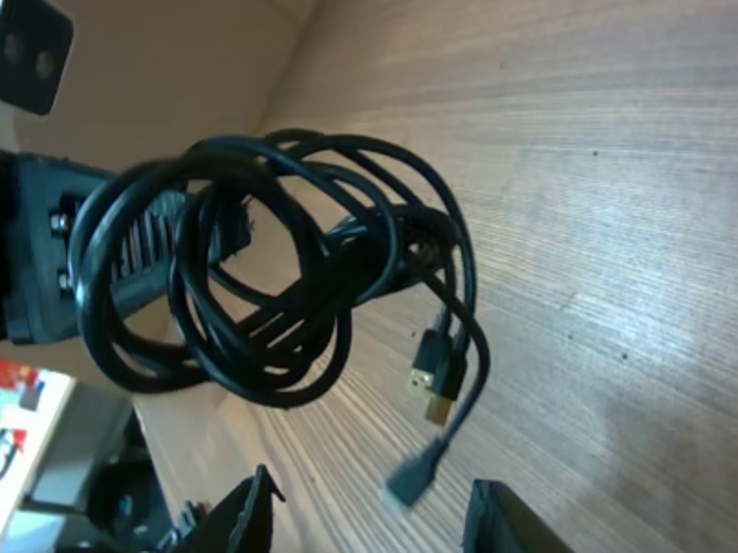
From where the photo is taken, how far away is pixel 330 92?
78.9cm

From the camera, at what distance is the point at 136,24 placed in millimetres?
867

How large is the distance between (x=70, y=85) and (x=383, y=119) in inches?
19.49

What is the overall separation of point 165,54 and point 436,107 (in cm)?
51.7

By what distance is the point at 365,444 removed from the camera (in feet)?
1.544

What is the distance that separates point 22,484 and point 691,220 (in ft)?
7.338

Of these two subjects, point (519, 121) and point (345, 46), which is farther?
point (345, 46)

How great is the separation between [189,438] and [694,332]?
623 millimetres

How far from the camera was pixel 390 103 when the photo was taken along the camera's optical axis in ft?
2.116

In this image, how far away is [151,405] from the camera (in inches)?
35.65

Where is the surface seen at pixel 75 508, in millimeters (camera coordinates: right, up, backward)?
(-1127, -892, -2265)

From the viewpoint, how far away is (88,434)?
2.264 metres

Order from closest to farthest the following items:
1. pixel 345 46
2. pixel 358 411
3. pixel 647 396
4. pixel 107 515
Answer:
pixel 647 396 → pixel 358 411 → pixel 345 46 → pixel 107 515

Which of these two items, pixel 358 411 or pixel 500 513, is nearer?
pixel 500 513

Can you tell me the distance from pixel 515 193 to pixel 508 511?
384 mm

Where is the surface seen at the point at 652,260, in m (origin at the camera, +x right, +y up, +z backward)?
(0.160, 0.009, -0.331)

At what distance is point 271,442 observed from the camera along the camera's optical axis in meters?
0.585

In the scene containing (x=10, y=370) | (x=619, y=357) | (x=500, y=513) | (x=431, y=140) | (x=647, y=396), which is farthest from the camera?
(x=10, y=370)

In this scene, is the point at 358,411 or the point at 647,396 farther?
the point at 358,411

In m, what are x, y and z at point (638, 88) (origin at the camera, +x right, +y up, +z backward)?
(0.175, 0.122, -0.385)

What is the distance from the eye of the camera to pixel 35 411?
6.686ft

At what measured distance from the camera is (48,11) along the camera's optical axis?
0.225 metres

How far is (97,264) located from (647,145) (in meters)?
0.330
